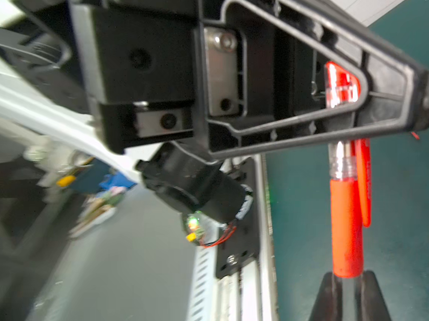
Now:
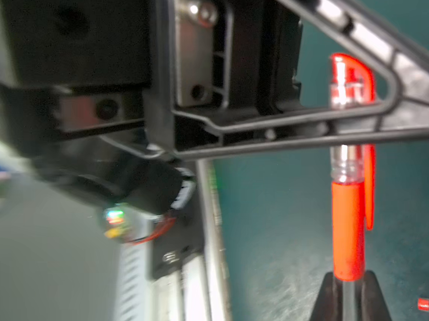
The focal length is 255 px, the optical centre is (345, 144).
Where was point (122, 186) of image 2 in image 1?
[199, 198]
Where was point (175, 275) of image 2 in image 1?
[235, 276]
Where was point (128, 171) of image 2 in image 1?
[205, 186]
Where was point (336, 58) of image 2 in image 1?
moved
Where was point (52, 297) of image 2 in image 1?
[146, 287]
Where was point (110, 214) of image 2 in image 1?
[190, 221]
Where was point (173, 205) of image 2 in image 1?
[237, 216]
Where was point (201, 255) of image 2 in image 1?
[256, 260]
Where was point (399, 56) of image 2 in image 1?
moved
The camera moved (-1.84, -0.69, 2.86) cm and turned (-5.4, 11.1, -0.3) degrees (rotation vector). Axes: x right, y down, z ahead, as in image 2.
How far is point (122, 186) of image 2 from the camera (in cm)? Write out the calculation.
Match in image 1: (199, 198)
Lens distortion: small
Corrected for the turn = (199, 198) rotated by (5.4, -11.1, 0.3) degrees = (127, 178)
Disparity in y = 178 - 186 = -8 px, too small to triangulate
Depth by eye ~ 27.4 cm
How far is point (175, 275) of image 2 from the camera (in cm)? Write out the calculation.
Match in image 1: (235, 276)
Lens distortion: small, but non-square pixels can throw off triangulation
Depth by eye ~ 29.3 cm
